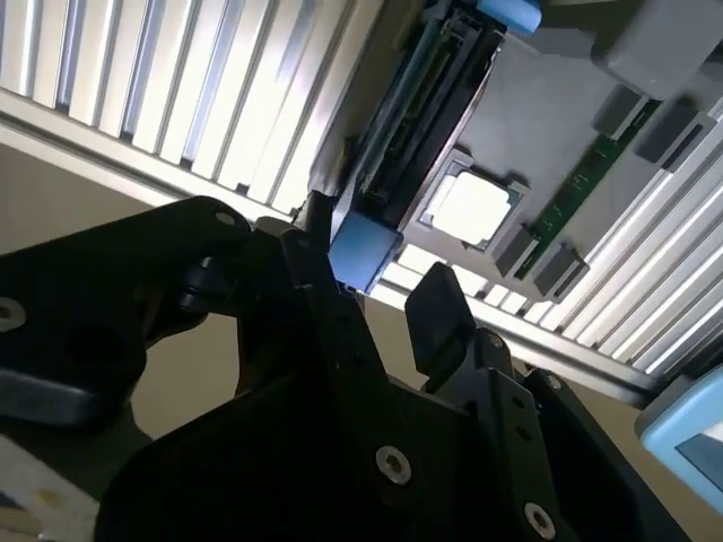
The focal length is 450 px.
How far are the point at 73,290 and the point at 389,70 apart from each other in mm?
234

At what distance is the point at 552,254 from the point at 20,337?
12.56 inches

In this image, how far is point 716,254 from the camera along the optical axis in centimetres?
32.9

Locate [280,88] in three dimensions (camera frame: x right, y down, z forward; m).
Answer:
(-0.049, -0.112, 0.276)

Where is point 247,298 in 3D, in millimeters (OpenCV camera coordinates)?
(-26, 7, 105)

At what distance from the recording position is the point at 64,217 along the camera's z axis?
1.072 ft

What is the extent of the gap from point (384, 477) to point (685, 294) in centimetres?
38.0

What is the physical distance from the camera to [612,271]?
1.111ft

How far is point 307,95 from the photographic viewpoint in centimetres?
27.8

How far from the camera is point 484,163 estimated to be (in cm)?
29.0

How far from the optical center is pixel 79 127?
0.952 feet

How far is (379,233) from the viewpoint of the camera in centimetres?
15.0

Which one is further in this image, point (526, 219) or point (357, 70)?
point (526, 219)

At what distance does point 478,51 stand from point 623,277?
0.281 meters

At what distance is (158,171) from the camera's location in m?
0.305

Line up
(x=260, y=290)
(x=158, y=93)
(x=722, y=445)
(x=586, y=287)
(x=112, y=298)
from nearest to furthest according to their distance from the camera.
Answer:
1. (x=112, y=298)
2. (x=260, y=290)
3. (x=158, y=93)
4. (x=586, y=287)
5. (x=722, y=445)

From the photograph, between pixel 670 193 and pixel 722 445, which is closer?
pixel 670 193

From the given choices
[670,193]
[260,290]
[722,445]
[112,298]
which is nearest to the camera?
[112,298]

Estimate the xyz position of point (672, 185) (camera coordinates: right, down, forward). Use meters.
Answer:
(0.213, -0.057, 0.302)

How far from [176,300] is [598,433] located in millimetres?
98

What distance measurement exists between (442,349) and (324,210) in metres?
0.057

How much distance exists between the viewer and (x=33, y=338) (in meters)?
0.061

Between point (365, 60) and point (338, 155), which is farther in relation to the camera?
point (338, 155)
